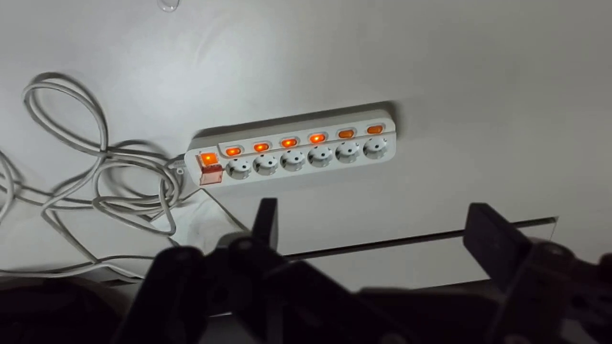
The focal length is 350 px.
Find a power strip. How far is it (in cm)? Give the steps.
Pixel: (262, 151)
Edges: (185, 162), (395, 131)
Size in the image = √((395 − 185)² + (162 − 131)²) = 212 px
Physical size ≈ 31.4 cm
Depth = focal length × physical size ÷ size in the image = 350 × 31.4 ÷ 212 = 51.8 cm
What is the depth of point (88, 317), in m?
0.710
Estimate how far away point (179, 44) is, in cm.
46.0
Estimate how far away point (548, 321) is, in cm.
7.7
